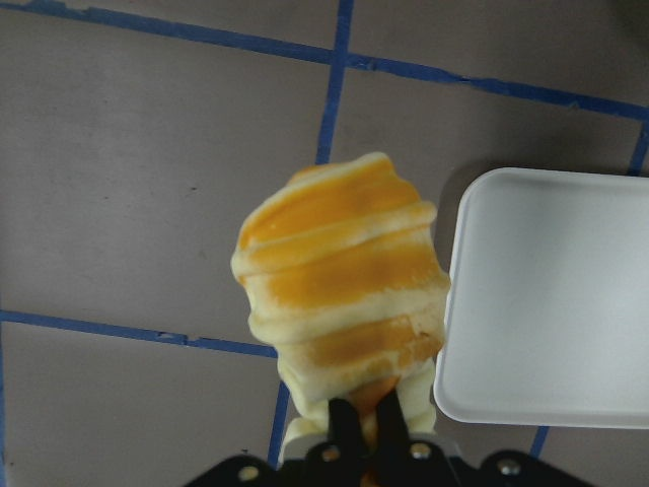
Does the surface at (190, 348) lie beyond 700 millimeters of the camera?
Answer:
No
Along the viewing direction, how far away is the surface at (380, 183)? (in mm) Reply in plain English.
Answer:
From where the picture was taken, the surface at (380, 183) is about 144 millimeters away.
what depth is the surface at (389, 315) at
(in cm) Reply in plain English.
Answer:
From the lens, the surface at (389, 315) is about 13.8 centimeters away.
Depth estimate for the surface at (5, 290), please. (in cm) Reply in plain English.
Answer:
Seen from the camera, the surface at (5, 290) lies at a depth of 37.1 centimeters.
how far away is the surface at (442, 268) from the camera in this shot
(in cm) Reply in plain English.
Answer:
The surface at (442, 268) appears at a camera distance of 37.3 centimeters.
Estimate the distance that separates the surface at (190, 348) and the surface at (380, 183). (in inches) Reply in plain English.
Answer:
In the real scene, the surface at (190, 348) and the surface at (380, 183) are separated by 11.7 inches, point to point.
